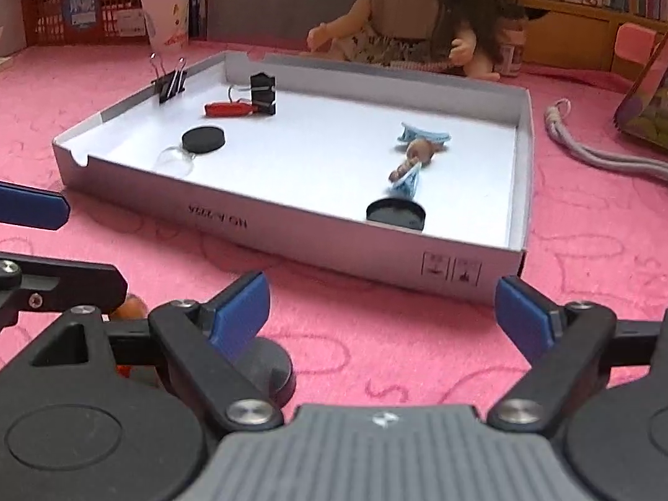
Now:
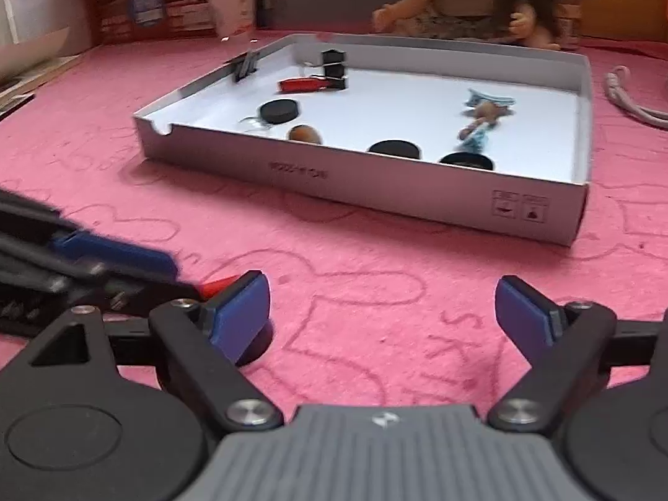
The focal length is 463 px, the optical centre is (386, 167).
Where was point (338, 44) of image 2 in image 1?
[269, 64]
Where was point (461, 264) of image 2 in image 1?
[388, 328]
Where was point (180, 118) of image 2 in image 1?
[99, 146]
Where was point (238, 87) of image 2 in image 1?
[163, 109]
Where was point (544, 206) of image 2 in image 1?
[478, 270]
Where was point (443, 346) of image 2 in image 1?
hidden
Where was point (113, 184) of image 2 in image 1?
hidden
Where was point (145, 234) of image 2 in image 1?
hidden
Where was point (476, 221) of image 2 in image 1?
[405, 280]
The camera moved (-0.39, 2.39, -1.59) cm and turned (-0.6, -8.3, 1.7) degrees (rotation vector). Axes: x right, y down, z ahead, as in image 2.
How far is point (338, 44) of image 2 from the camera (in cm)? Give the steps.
In image 1: (269, 64)
Lens distortion: small
Without the rotation = (269, 64) rotated by (0.6, 8.3, -1.7) degrees = (335, 64)
Shift in y = 64 - 44 = 20 px
Pixels from centre = 64 - 167 = -103 px
Depth = (focal length * move down - pixels from centre * move ahead) / shift = (463 * 2.39 - (-103) * (-1.59)) / 20 = (1106.57 - 163.77) / 20 = 942.8 / 20 = 47.1 cm
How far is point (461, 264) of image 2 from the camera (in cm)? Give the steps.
In image 1: (388, 328)
Lens distortion: too large to triangulate
Depth: about 21.3 cm
